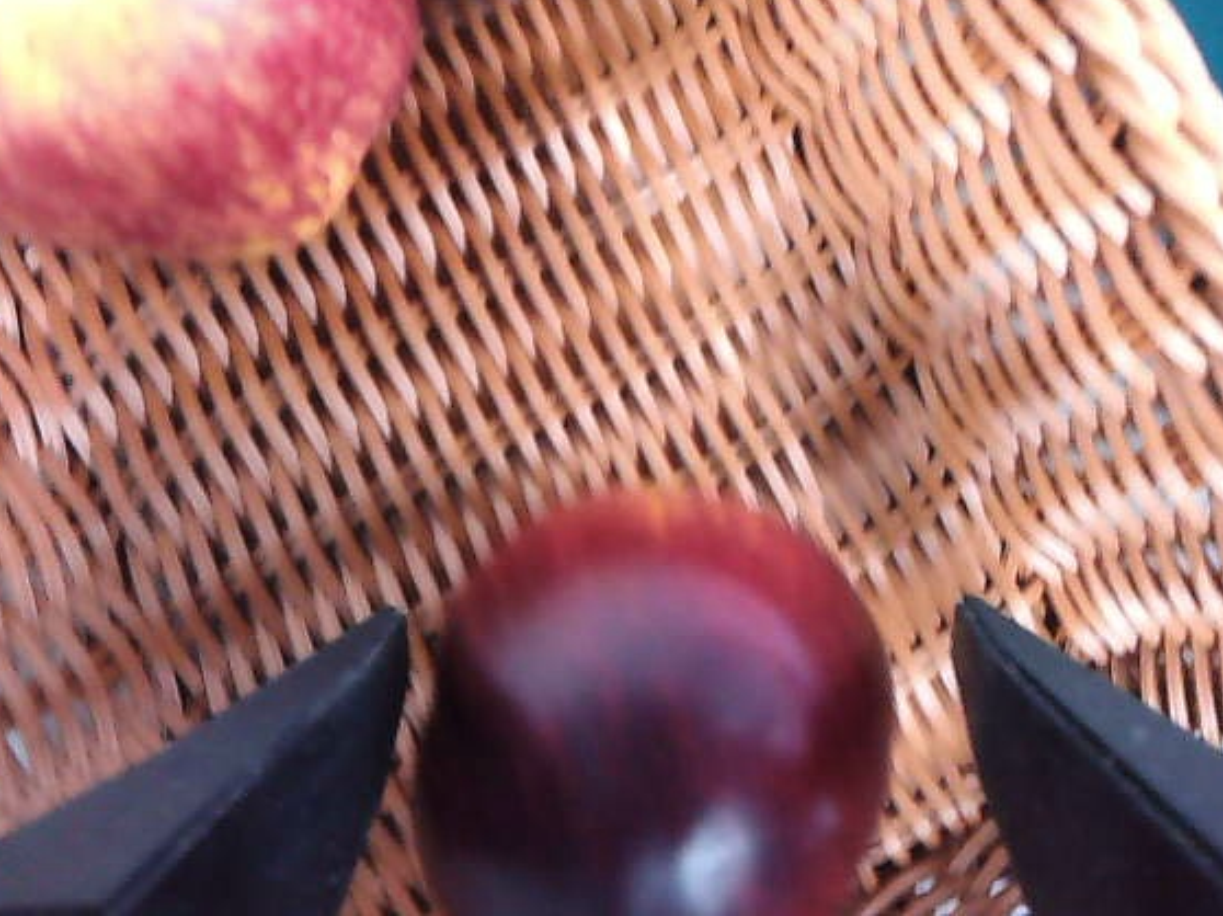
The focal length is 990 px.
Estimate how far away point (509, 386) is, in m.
0.17
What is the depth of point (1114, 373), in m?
0.14
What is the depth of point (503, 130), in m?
0.17
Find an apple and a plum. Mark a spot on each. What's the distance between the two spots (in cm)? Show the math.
Apple: at (176, 51), depth ≈ 10.8 cm
Plum: at (652, 711), depth ≈ 10.6 cm
Difference across the image ≈ 8.7 cm
Depth difference = 10.8 − 10.6 = 0.2 cm
Straight-line distance = √(difference across the image² + depth difference²) = √(8.7² + 0.2²) = 8.7 cm
